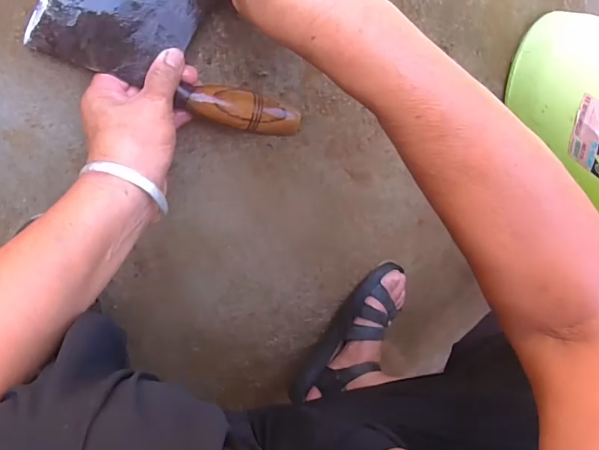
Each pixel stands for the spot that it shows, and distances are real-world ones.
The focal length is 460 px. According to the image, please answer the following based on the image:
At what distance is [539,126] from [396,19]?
0.384 meters

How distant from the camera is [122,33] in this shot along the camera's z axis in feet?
0.974

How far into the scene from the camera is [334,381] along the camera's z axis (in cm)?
58.7

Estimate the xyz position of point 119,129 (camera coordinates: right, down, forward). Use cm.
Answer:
(-10.9, -6.1, 26.4)

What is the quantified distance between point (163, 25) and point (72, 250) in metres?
0.183

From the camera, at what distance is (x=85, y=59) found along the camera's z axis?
29.2 cm

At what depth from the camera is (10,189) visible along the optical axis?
327mm

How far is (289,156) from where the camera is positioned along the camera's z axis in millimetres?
451

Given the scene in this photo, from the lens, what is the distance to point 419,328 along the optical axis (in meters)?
0.750

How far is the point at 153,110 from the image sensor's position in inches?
10.91

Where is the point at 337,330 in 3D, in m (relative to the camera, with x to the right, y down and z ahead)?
(0.056, 0.142, 0.619)

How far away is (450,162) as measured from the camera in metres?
0.223

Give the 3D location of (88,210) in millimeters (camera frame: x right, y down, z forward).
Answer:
(-119, -9, 240)

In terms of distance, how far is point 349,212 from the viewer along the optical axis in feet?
1.750
